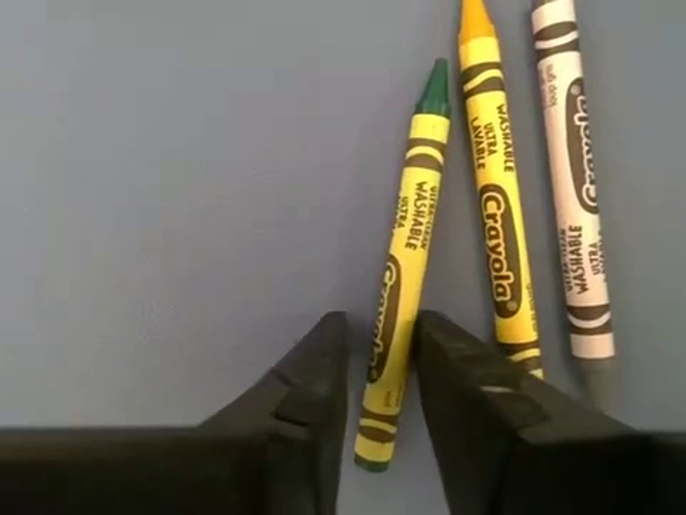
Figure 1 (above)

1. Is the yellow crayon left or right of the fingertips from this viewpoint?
right
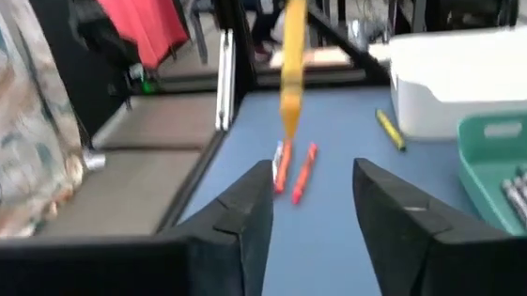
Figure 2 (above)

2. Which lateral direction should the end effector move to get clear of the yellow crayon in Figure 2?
left
